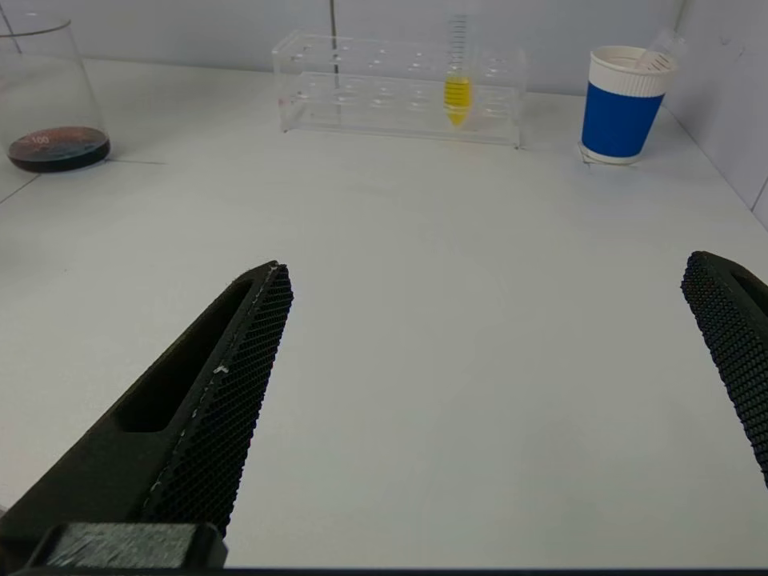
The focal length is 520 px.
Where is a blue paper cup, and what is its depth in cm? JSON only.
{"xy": [626, 93], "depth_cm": 45.1}
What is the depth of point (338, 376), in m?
0.274
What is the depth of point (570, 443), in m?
0.250
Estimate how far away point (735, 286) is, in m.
0.105
